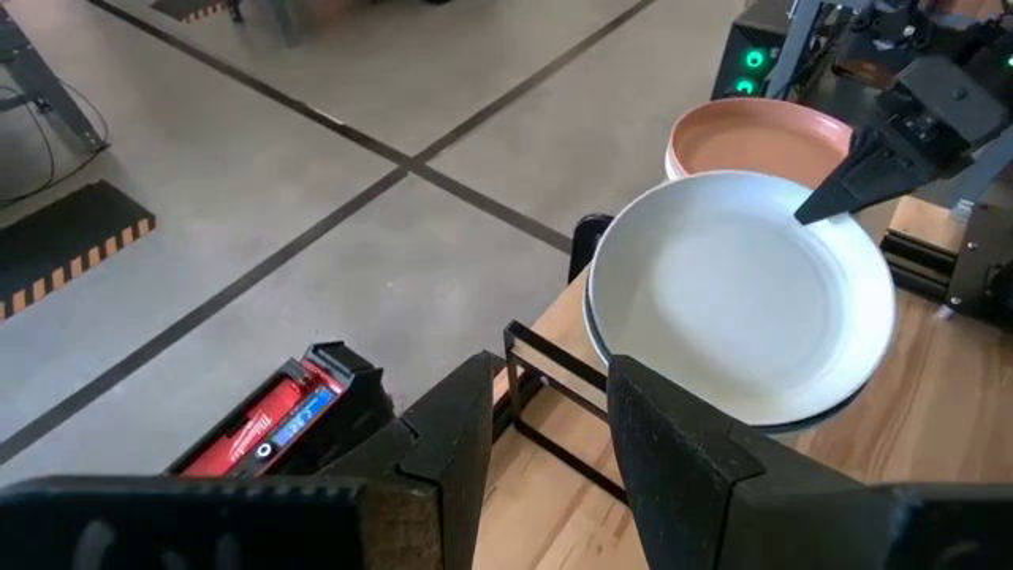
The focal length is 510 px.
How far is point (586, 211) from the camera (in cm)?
205.6
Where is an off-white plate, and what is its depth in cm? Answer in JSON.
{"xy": [736, 293], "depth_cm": 38.5}
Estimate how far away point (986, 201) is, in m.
0.677
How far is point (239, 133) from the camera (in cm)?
249.8
